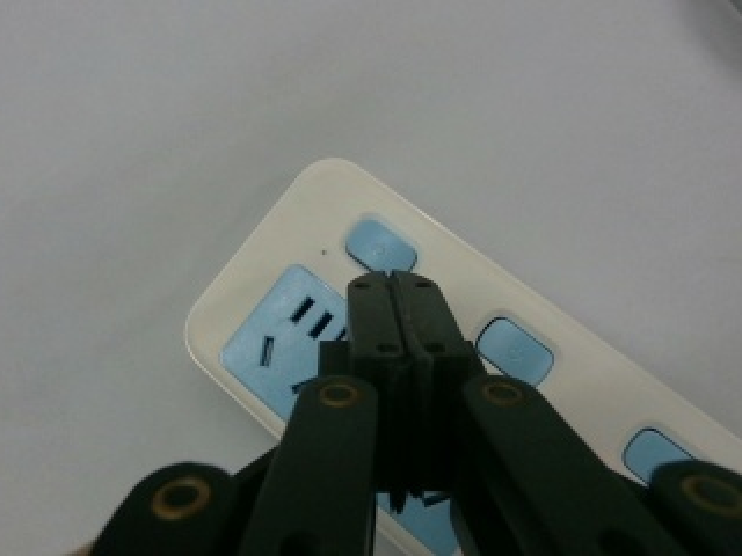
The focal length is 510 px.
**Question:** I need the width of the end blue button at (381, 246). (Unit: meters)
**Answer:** 0.012

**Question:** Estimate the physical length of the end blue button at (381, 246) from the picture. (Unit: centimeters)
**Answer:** 1.8

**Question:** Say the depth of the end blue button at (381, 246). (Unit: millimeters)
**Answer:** 134

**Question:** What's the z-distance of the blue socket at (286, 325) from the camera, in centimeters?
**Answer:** 13.5

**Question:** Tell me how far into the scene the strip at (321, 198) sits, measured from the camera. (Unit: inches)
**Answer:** 5.5

